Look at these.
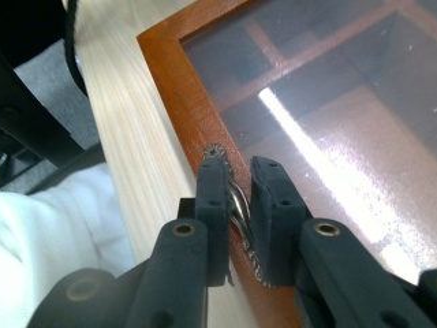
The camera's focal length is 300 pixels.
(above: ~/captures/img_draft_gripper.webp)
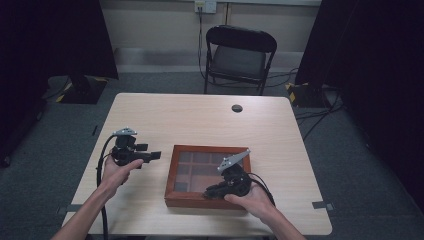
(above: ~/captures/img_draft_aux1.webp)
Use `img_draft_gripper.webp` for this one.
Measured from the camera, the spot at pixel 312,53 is 8.3 inches away.
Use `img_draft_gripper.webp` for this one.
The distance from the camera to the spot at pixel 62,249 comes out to 11.6 inches.
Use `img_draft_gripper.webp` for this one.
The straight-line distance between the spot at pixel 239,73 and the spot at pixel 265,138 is 2.2 inches.
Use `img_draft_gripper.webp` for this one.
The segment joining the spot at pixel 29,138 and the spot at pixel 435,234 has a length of 20.2 inches.
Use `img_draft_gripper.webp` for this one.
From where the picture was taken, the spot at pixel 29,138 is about 17.9 inches away.
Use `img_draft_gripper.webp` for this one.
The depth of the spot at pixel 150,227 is 8.3 inches.
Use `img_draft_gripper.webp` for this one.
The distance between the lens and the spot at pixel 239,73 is 8.5 inches.
